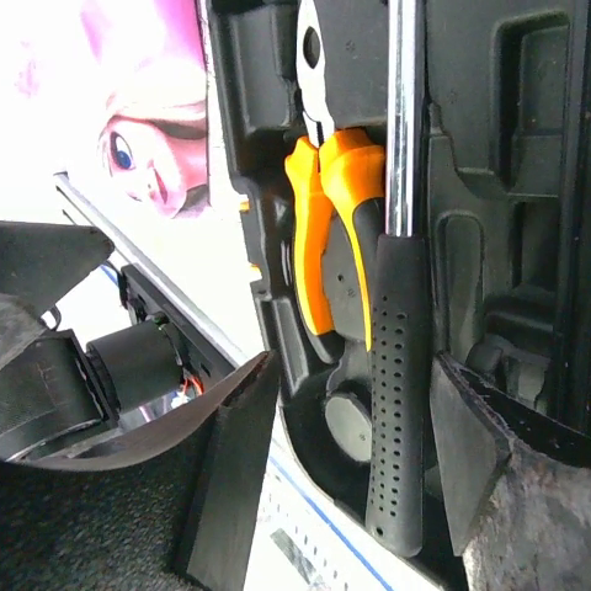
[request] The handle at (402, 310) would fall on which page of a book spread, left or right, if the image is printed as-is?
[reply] right
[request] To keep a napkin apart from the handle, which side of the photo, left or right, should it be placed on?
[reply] left
